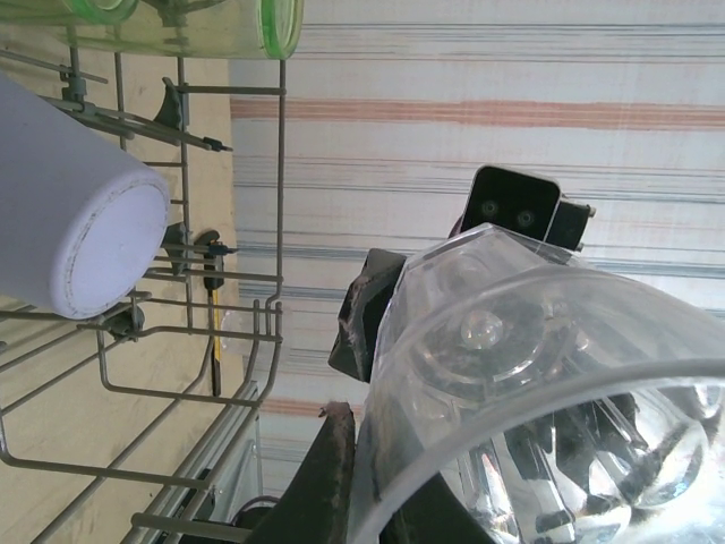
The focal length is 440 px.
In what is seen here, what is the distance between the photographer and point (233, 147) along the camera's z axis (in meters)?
0.705

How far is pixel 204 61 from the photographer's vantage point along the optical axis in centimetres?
54.3

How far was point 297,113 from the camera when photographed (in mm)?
681

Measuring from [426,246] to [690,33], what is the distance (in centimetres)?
46.3

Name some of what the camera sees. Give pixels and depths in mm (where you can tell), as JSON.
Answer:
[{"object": "green tumbler", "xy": [227, 30], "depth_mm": 245}, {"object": "lavender cup", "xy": [68, 227], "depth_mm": 131}, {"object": "clear cup", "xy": [532, 385]}]

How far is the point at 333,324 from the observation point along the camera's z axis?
77.0 centimetres

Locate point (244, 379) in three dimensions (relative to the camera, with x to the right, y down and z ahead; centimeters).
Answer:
(-19.1, 18.4, 73.8)

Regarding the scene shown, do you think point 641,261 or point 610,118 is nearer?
point 610,118

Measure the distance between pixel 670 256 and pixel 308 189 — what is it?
0.578 meters

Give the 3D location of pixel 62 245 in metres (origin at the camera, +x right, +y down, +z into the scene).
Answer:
(-0.089, -0.007, 0.131)

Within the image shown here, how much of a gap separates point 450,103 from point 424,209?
0.161 meters

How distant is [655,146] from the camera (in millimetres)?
643

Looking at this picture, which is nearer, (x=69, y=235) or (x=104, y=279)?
(x=69, y=235)

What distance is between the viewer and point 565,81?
2.072 ft

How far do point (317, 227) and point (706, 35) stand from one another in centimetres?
61.1

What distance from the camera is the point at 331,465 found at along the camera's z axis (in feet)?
0.216

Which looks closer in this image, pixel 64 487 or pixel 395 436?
pixel 395 436

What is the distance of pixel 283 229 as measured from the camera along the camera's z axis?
732 millimetres
